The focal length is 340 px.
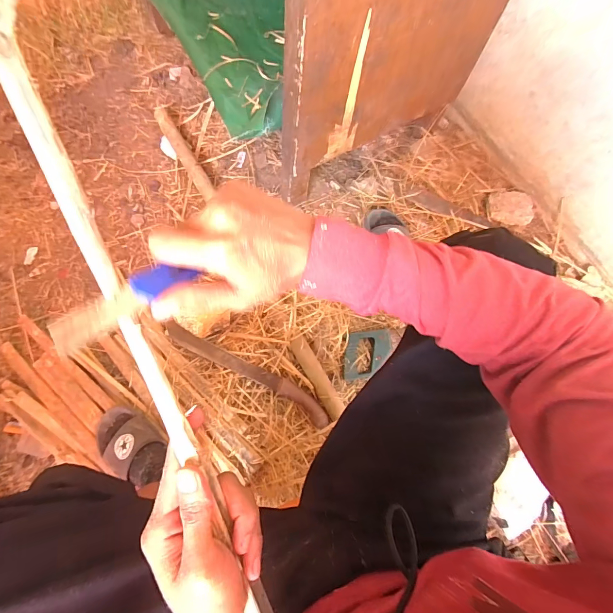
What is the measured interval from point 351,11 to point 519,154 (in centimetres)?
60.7

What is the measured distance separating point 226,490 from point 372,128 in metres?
0.783

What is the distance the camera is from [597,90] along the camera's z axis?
627 millimetres

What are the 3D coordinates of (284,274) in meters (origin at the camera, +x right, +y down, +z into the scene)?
(-0.016, -0.024, 0.253)

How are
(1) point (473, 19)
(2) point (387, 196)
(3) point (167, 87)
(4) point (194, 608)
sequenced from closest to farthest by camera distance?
(4) point (194, 608), (1) point (473, 19), (2) point (387, 196), (3) point (167, 87)

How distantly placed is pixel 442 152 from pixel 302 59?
56.1 cm

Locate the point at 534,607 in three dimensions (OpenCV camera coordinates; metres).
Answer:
(0.134, 0.178, 0.203)

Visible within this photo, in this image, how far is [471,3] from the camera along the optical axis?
65.6cm

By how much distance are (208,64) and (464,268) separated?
0.797m

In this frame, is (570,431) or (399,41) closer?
(570,431)

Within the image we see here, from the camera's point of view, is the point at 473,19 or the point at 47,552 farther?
the point at 473,19

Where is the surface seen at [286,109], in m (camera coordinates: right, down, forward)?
(-0.036, -0.361, 0.630)

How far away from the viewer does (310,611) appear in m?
0.329

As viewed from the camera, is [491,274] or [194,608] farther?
[491,274]

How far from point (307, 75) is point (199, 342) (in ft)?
1.841

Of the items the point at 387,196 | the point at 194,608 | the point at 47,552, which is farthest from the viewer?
the point at 387,196

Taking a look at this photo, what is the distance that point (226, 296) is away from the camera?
0.774ft

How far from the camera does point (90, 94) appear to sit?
0.992m

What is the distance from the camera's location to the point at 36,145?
209mm

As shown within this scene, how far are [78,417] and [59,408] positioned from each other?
0.043 meters

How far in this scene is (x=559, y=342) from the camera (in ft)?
0.841

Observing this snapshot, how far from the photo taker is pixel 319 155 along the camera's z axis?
738 mm

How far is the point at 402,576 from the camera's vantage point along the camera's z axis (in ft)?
1.052
